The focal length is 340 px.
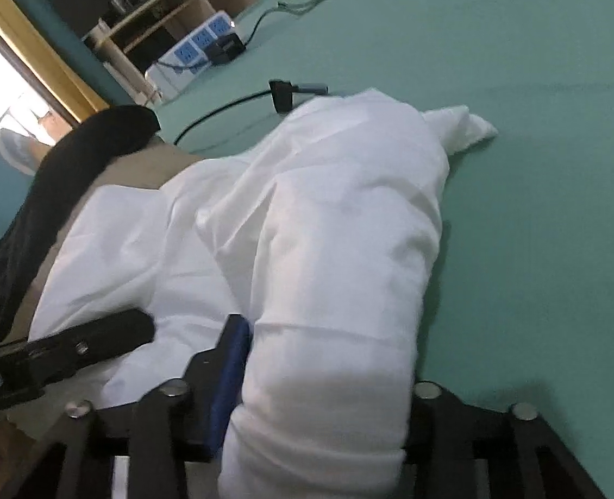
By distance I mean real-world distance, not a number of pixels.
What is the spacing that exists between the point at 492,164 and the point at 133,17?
1507mm

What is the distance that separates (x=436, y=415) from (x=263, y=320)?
0.051 m

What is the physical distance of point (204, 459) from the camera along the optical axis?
6.5 centimetres

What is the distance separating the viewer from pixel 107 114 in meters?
0.242

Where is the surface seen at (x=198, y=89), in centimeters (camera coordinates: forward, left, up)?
(44.5, 16.3, 24.1)

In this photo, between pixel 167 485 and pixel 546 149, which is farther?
pixel 546 149

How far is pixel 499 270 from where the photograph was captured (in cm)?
11.2

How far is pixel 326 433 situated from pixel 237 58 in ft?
1.693

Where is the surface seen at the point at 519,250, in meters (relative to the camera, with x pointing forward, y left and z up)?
(0.111, -0.082, -0.001)

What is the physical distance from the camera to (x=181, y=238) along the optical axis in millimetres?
154

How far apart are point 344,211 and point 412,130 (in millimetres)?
53

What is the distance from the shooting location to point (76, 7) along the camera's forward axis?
0.968 metres

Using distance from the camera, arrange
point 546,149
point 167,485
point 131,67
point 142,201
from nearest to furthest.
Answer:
1. point 167,485
2. point 546,149
3. point 142,201
4. point 131,67

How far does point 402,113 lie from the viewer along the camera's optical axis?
126mm

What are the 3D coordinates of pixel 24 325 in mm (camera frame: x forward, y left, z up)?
(168, 198, -55)

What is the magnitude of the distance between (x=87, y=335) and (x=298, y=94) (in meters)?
0.237

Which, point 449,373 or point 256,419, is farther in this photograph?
point 449,373

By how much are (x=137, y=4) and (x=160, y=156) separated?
64.98 inches

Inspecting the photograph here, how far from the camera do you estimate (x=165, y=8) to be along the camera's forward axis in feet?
4.008

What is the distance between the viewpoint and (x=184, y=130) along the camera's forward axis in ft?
1.153

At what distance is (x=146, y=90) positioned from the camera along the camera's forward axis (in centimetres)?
122.4

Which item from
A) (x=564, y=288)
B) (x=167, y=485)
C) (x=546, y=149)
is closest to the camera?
(x=167, y=485)

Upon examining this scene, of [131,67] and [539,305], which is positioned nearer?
[539,305]
